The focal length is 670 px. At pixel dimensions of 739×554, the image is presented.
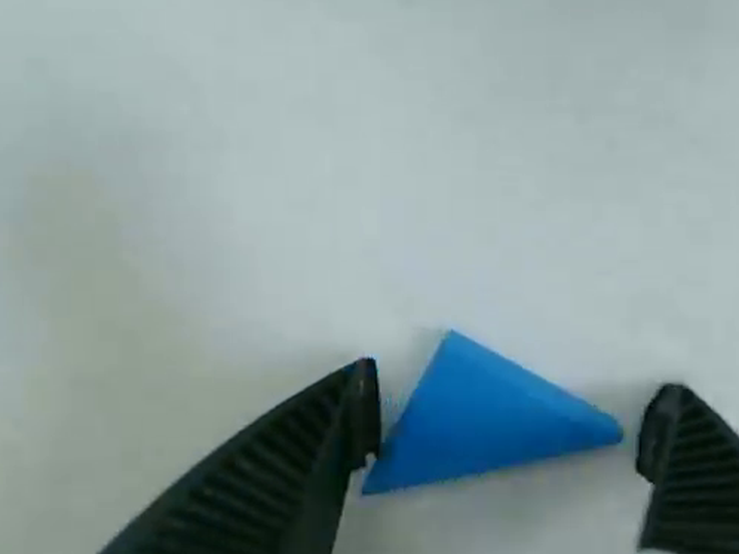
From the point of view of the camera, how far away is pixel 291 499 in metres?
0.09

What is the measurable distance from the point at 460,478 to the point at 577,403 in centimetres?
2.7

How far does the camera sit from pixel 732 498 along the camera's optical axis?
0.09 metres

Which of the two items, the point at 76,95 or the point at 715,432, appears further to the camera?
the point at 76,95

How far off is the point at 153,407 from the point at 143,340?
0.01m

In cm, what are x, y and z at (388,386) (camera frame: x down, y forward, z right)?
(2.1, 12.8, 0.4)

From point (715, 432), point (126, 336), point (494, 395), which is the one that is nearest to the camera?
point (715, 432)

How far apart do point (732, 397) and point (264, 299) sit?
87mm

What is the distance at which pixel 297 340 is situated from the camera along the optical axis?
0.13 meters

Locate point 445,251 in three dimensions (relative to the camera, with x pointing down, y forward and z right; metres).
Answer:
(-0.005, 0.121, 0.014)

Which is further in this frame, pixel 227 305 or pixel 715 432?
pixel 227 305

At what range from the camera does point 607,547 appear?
0.399 ft

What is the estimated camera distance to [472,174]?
11.7cm

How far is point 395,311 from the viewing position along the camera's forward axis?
0.13m

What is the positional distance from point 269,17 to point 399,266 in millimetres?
51

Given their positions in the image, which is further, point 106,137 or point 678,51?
point 106,137

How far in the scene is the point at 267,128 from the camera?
0.13 meters

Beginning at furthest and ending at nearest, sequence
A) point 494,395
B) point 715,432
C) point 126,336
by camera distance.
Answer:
point 126,336, point 494,395, point 715,432

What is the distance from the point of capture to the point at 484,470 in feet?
0.40

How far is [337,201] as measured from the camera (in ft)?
0.41

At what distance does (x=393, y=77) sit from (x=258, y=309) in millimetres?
51

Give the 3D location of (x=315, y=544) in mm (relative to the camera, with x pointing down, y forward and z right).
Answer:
(38, 98, -8)
